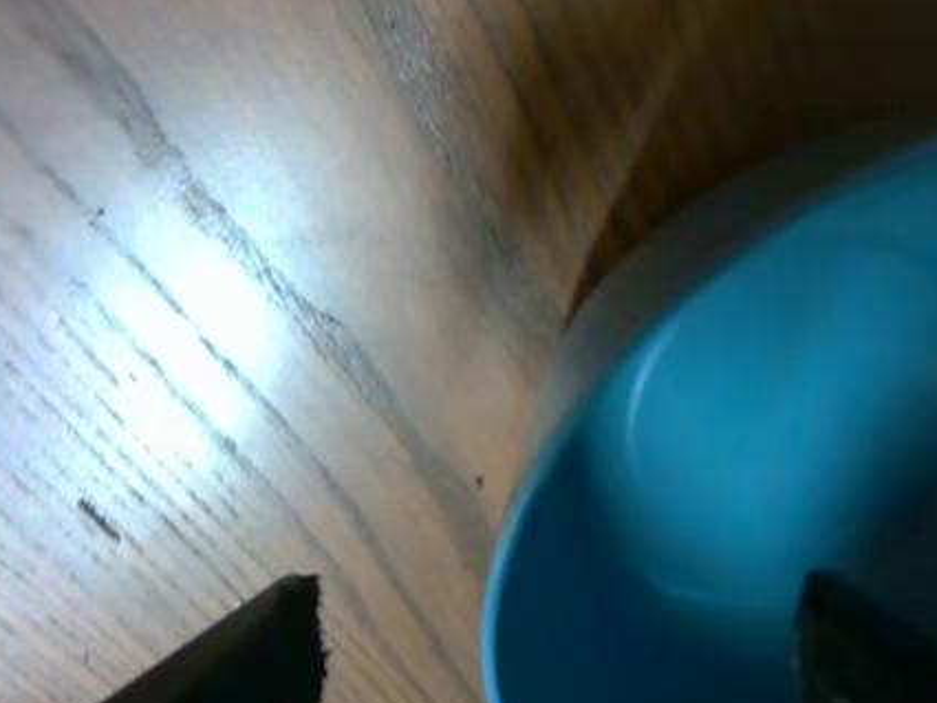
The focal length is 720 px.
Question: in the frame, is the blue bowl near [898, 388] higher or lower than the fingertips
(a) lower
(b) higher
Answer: (b)

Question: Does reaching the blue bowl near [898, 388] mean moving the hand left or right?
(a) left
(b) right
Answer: (b)

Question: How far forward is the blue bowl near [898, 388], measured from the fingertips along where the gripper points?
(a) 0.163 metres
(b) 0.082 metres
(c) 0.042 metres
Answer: (b)

